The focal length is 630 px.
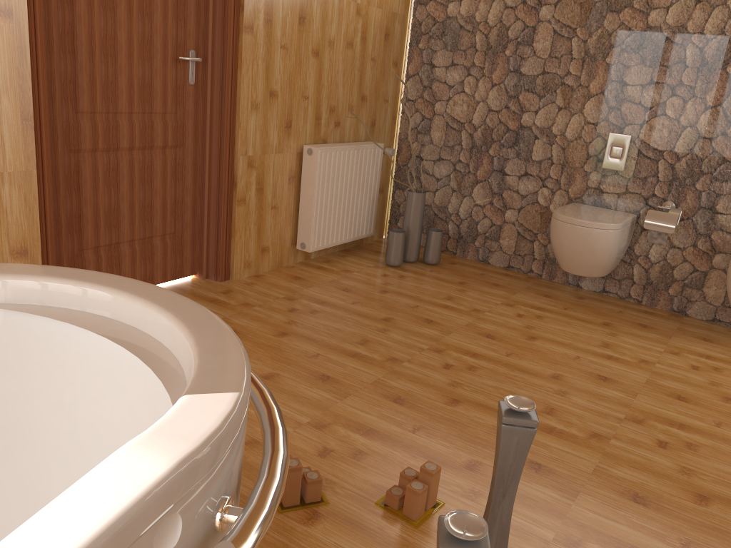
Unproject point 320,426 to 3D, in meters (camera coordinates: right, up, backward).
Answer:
(-0.15, -0.50, -2.08)

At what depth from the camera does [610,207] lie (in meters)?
3.64

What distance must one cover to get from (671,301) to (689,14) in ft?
4.97

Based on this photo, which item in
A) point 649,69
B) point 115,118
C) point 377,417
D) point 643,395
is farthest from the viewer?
point 649,69

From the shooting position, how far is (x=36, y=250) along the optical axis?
94.3 inches

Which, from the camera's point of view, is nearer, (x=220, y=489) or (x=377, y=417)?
(x=220, y=489)

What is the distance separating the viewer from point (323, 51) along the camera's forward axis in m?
3.48

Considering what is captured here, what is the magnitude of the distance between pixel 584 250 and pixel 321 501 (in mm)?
2163

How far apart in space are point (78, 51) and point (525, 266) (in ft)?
8.99

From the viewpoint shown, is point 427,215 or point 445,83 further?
point 427,215

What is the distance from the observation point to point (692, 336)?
10.7ft

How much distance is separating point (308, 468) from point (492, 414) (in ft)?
2.57

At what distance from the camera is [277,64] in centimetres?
322

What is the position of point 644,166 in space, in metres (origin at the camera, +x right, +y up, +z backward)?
(1.54, 0.59, -3.50)

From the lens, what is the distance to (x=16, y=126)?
2220mm

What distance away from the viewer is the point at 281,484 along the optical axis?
87 cm

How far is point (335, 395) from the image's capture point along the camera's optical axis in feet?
7.49

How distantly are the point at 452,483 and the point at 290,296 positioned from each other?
158 cm

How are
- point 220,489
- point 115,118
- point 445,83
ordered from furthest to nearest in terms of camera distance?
1. point 445,83
2. point 115,118
3. point 220,489

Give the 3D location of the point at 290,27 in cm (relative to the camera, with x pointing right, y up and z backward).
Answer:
(-38, 126, -323)

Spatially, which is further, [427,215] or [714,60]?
[427,215]

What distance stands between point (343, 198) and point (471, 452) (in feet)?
6.86

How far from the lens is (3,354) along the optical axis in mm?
1207
